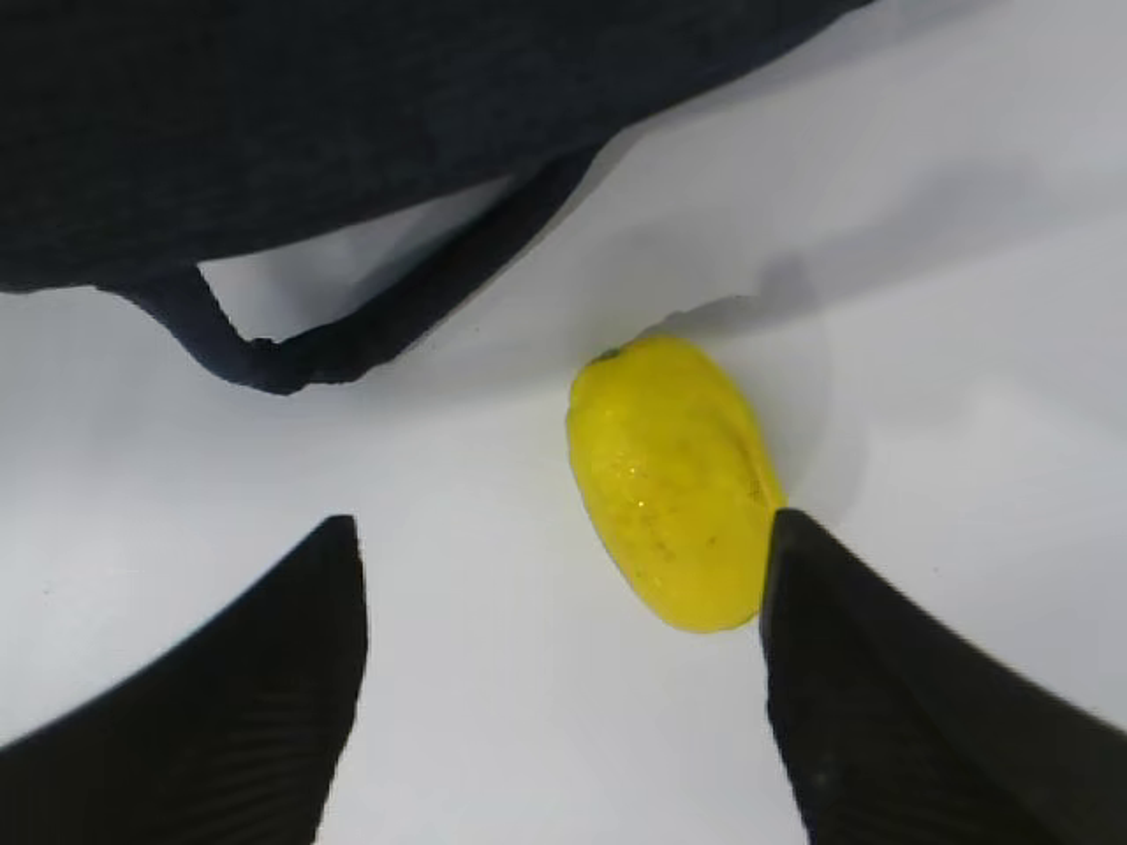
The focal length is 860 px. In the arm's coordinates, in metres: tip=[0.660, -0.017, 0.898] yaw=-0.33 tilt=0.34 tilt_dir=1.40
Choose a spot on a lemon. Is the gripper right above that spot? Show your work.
Lemon: at (673, 484)
Where the gripper would land: (571, 469)
Offset right in the image ≈ 0.023 m
Offset up in the image ≈ -0.002 m
Image right, in the arm's axes = (cos(yaw), sin(yaw)) = (cos(-0.33), sin(-0.33)) = (0.946, -0.324)
Image up, in the arm's axes = (-sin(yaw), cos(yaw)) = (0.324, 0.946)
Move = offset right · image right + offset up · image up = 0.023 · (0.946, -0.324) + (-0.002) · (0.324, 0.946) = (0.021, -0.009) m
Goal = tip + move = (0.660, -0.017) + (0.021, -0.009) = (0.681, -0.026) m
Distance to move = √(0.021² + (-0.009)²) = 0.023 m
Lined up (within 0.02 m)? 0.023 ≥ 0.02, so no
